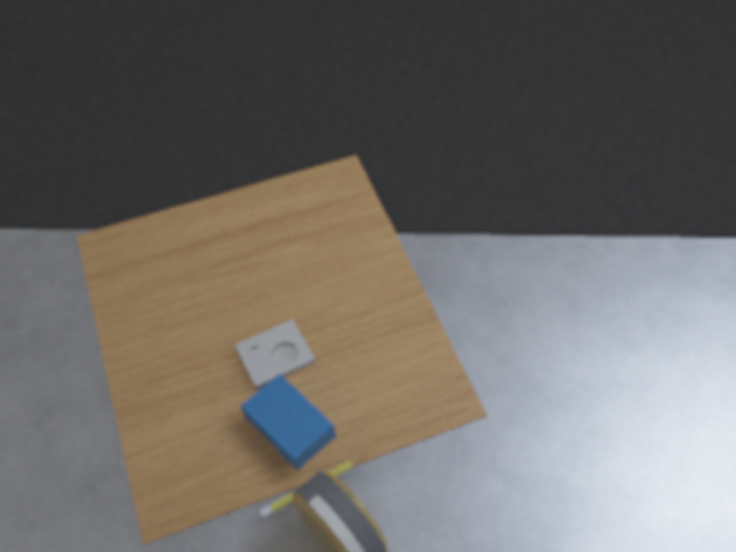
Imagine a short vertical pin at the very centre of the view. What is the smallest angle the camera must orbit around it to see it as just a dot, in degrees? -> ~37 deg.
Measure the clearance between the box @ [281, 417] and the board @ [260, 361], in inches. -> ~0.3 in.
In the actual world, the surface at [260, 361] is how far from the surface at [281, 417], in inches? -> ~3.0 in.
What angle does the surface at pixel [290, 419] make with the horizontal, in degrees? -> ~0 deg.
